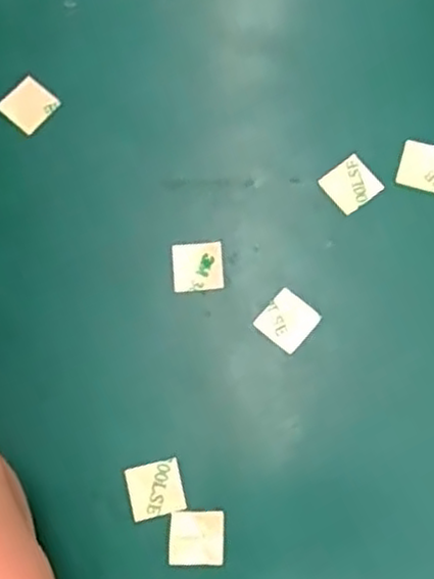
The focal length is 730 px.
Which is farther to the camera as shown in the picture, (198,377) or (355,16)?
(355,16)

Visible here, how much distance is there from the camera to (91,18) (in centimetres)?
25.9

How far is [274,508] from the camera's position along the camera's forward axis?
8.21 inches

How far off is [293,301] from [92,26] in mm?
118

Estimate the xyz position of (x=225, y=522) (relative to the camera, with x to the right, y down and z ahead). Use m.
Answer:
(0.002, 0.067, 0.208)

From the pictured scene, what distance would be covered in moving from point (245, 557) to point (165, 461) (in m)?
0.036

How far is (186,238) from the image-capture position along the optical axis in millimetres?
233

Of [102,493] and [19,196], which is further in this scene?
[19,196]

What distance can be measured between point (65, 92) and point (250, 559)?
16.2 centimetres

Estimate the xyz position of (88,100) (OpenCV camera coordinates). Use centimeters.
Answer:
(-4.2, -6.2, 25.2)

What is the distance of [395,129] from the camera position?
0.240 m

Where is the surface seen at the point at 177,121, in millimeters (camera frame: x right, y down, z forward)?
(-13, -55, 248)

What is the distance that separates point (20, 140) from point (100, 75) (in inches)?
1.35

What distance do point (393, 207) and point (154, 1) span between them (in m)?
0.109

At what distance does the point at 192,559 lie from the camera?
0.677 feet

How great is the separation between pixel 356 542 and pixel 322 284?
78 mm

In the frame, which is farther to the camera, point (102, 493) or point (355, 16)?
point (355, 16)

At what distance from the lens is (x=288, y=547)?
0.206 m

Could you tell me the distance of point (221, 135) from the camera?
0.804 ft

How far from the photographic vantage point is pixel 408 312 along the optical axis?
221 mm

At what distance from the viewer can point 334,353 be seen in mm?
220
